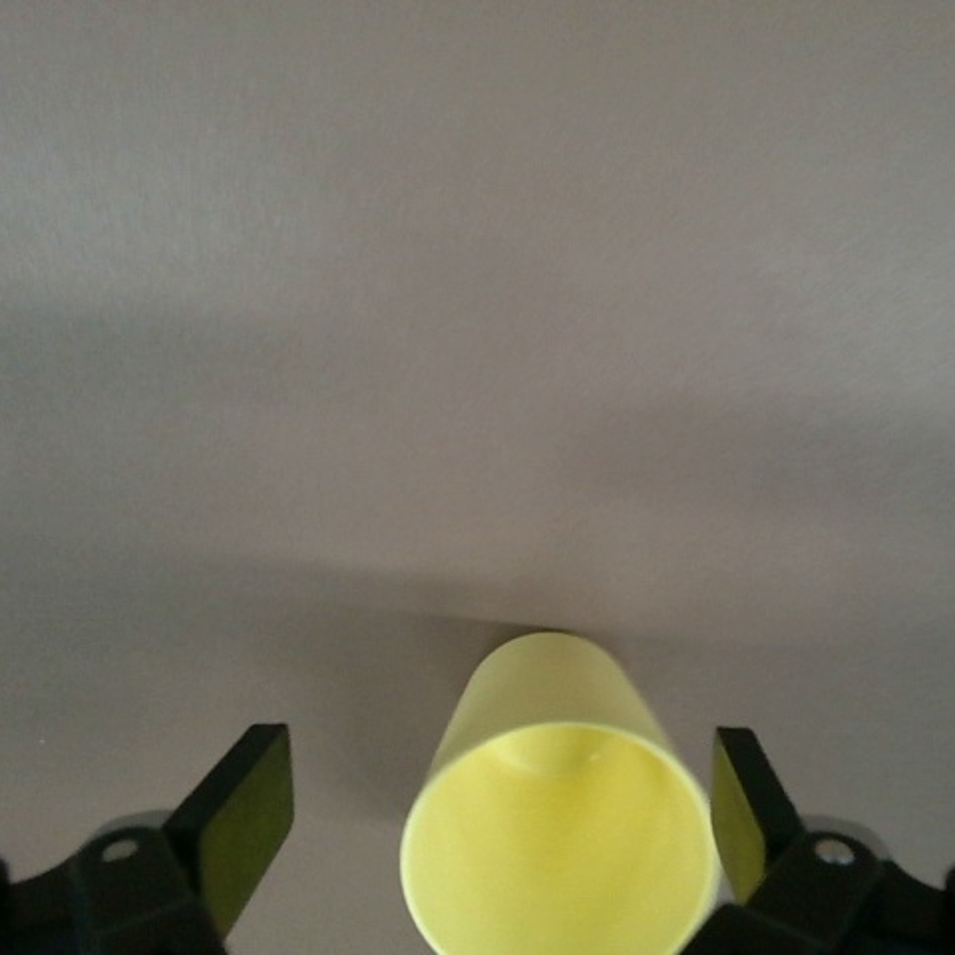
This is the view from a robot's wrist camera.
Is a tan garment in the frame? no
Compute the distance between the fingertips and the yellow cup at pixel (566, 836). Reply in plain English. Around 85 mm, I'd say.
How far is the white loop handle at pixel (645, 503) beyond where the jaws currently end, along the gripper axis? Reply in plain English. There isn't a white loop handle in this view.
